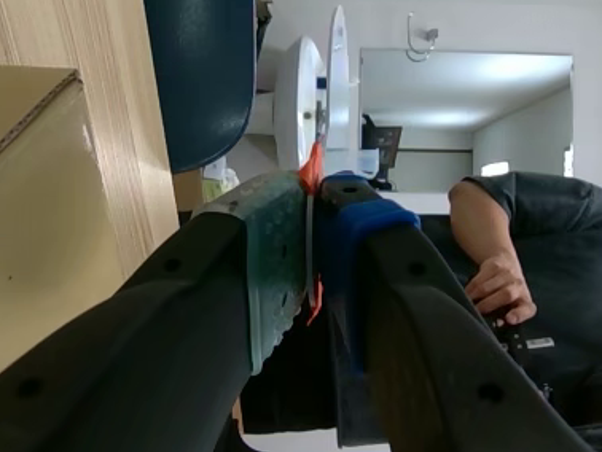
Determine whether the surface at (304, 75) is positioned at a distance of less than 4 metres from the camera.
yes
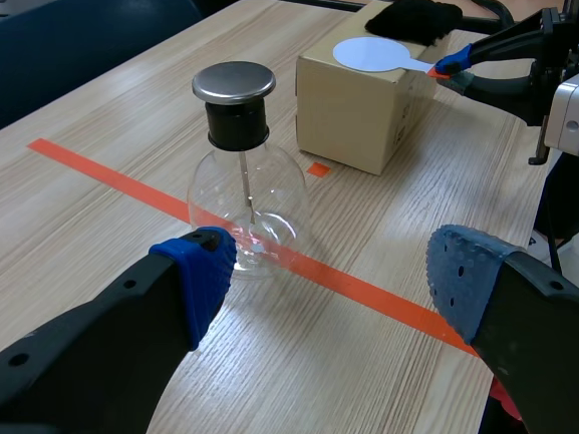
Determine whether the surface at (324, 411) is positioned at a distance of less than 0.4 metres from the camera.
yes
